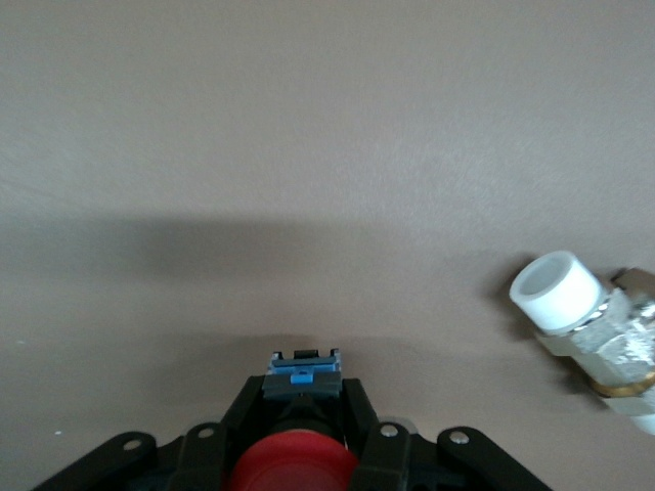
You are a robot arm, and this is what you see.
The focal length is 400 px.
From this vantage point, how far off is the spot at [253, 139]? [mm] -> About 203 millimeters.
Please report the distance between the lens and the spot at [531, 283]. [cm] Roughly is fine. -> Close to 20 centimeters.
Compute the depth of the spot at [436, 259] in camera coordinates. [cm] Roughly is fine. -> Depth: 21 centimeters.
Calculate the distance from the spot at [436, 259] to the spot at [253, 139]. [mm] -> It's about 115 millimeters.
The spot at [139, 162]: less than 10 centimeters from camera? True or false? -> false
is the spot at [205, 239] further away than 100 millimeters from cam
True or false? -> true
